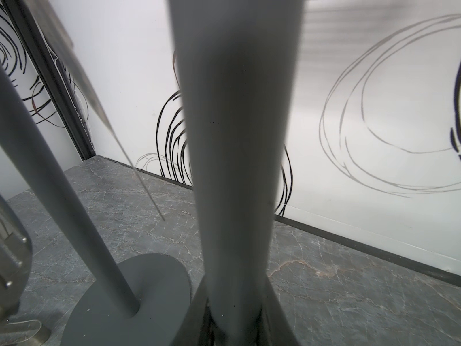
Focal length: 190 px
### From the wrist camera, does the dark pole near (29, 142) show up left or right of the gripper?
left

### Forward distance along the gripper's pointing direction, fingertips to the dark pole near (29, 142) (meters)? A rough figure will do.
0.04 meters

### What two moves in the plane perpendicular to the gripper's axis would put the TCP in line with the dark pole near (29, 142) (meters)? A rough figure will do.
left 0.12 meters, up 0.05 meters

